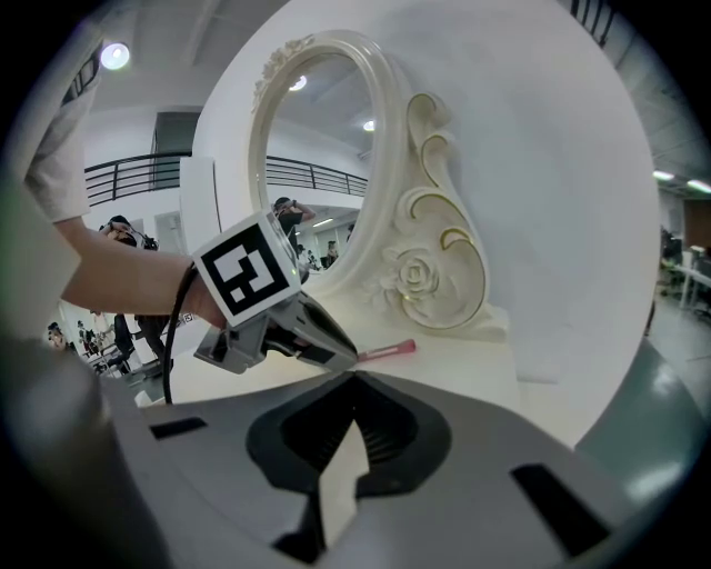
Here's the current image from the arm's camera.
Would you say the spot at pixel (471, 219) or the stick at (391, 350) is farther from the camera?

stick at (391, 350)

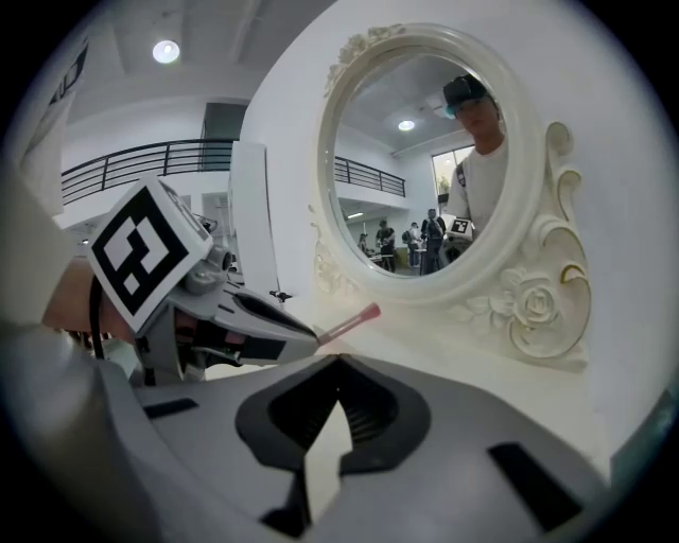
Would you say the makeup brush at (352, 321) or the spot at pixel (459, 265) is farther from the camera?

spot at pixel (459, 265)

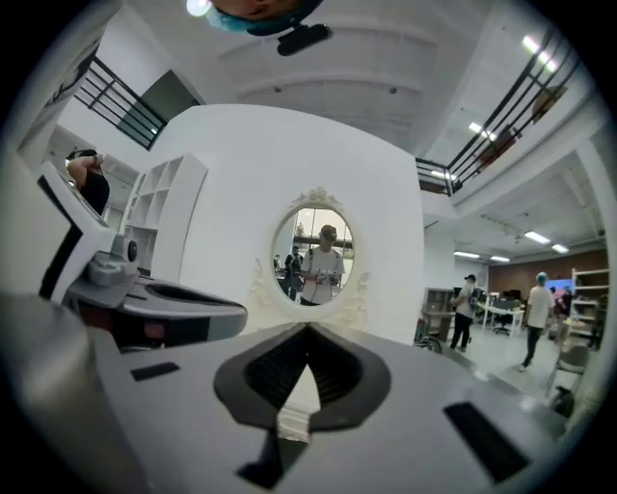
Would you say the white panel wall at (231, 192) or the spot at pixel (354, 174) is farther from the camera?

white panel wall at (231, 192)

